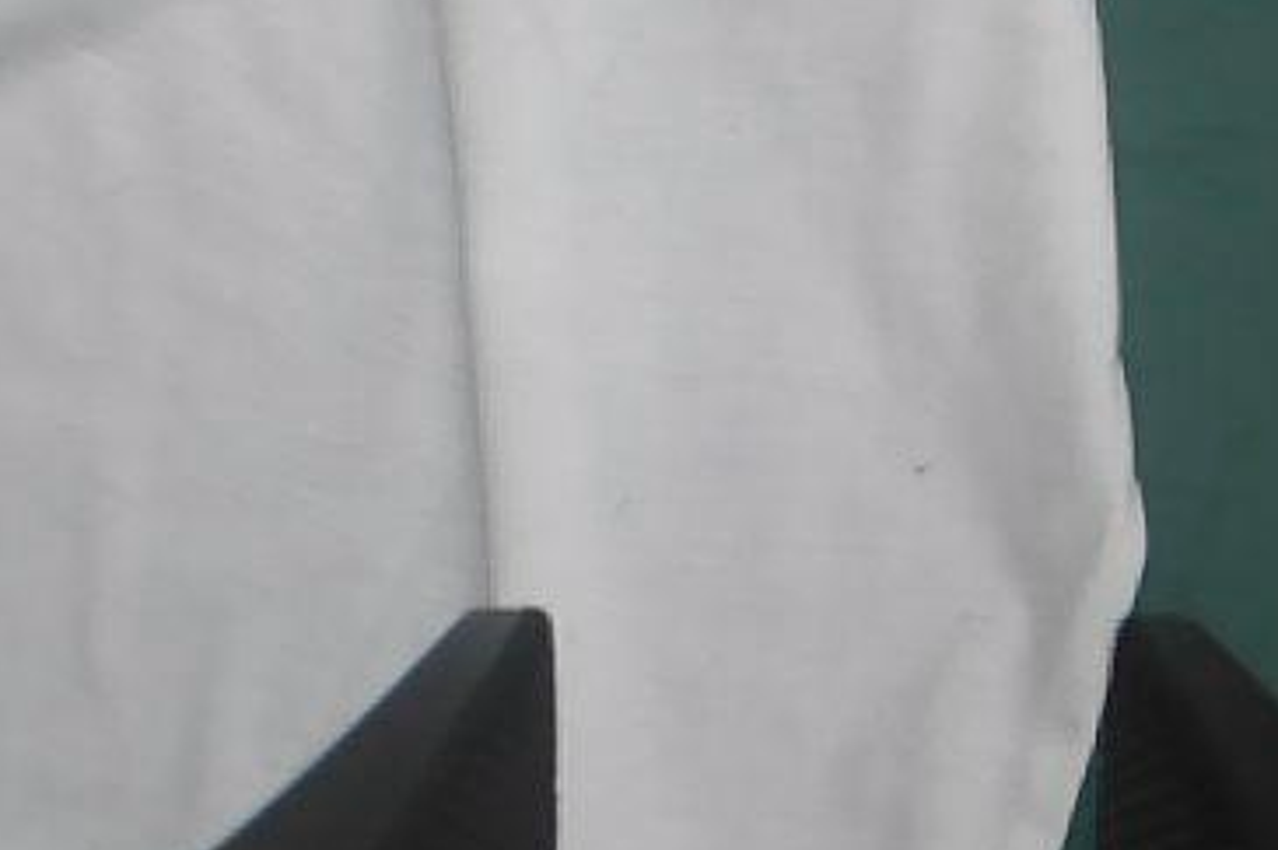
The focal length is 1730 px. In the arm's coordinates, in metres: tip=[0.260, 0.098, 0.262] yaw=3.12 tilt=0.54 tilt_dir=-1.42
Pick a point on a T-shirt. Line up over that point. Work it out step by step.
T-shirt: pixel (397, 50)
Where the gripper would land: (908, 649)
Gap right in the picture: about -0.096 m
Gap up in the picture: about 0.106 m
Picture right, in the arm's axes = (cos(yaw), sin(yaw)) = (cos(3.12), sin(3.12)) = (-1.000, 0.022)
Picture up, in the arm's axes = (-sin(yaw), cos(yaw)) = (-0.022, -1.000)
Move = gap right * picture right + gap up * picture up = -0.096 * (-1.000, 0.022) + 0.106 * (-0.022, -1.000) = (0.094, -0.108) m
Target = tip + move = (0.260, 0.098) + (0.094, -0.108) = (0.354, -0.010) m
Length of the move = sqrt(0.094^2 + (-0.108)^2) = 0.143 m
Lined up before moving (within 0.02 m)? 0.143 >= 0.02, so no
